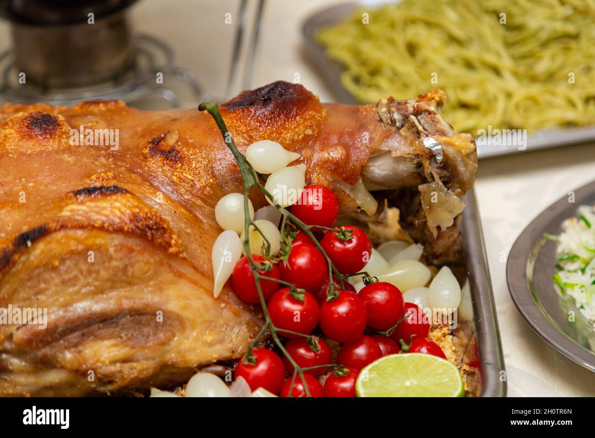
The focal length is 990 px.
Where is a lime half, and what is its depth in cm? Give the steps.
Position in the image: (410, 376)
Edges: (357, 378), (460, 376)
Span in the image = sqrt((460 - 357)**2 + (378 - 376)**2) = 103 px
Physical span ~ 4.9 cm
Distance from the camera = focal length * physical span / span in the image = 990 * 4.9 / 103 = 47.1 cm
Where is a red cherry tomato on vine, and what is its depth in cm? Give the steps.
Position in the image: (343, 317)
Edges: (333, 340), (354, 293)
Span in the image = sqrt((354 - 333)**2 + (340 - 293)**2) = 51 px
Physical span ~ 2.5 cm
Distance from the camera = focal length * physical span / span in the image = 990 * 2.5 / 51 = 48.5 cm
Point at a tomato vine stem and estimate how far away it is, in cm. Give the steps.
Position in the image: (286, 214)
Edges: (212, 102), (310, 395)
Span in the image = sqrt((310 - 212)**2 + (395 - 102)**2) = 309 px
Physical span ~ 15.3 cm
Distance from the camera = focal length * physical span / span in the image = 990 * 15.3 / 309 = 49.0 cm
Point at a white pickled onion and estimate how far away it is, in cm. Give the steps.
Position in the image: (224, 258)
Edges: (215, 297), (231, 231)
Span in the image = sqrt((231 - 215)**2 + (297 - 231)**2) = 68 px
Physical span ~ 3.5 cm
Distance from the camera = focal length * physical span / span in the image = 990 * 3.5 / 68 = 51.0 cm
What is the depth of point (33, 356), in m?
0.477
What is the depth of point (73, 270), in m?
0.476
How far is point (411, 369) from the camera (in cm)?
47.5
